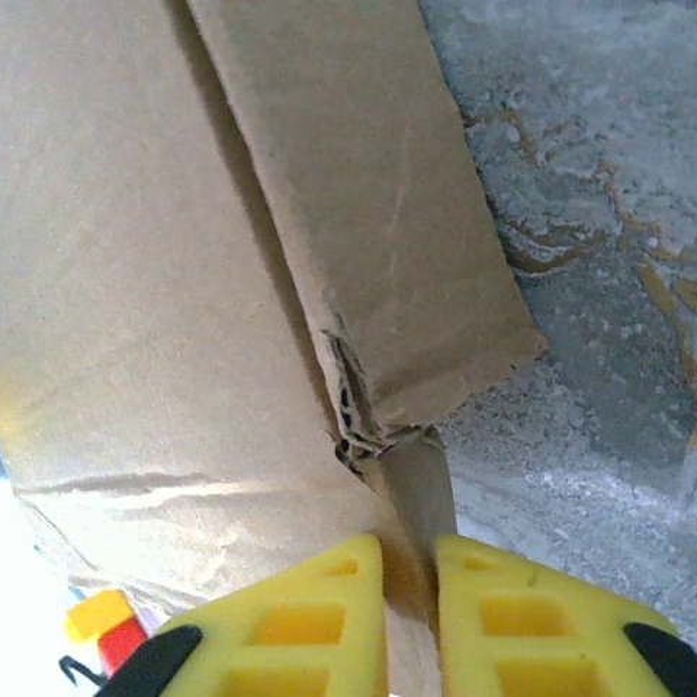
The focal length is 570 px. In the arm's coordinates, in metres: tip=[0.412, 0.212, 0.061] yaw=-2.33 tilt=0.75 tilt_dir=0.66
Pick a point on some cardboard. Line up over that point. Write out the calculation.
Cardboard: pixel (177, 352)
Where the gripper would land: (549, 458)
Error right in the image ≈ -0.052 m
Error up in the image ≈ 0.028 m
Image right, in the arm's axes = (cos(yaw), sin(yaw)) = (cos(-2.33), sin(-2.33)) = (-0.688, -0.725)
Image up, in the arm's axes = (-sin(yaw), cos(yaw)) = (0.725, -0.688)
Move = error right * image right + error up * image up = -0.052 * (-0.688, -0.725) + 0.028 * (0.725, -0.688) = (0.056, 0.018) m
New position = tip + move = (0.412, 0.212) + (0.056, 0.018) = (0.468, 0.230) m
Length of the move = sqrt(0.056^2 + 0.018^2) = 0.059 m
Lined up before moving (within 0.02 m)? 0.059 >= 0.02, so no
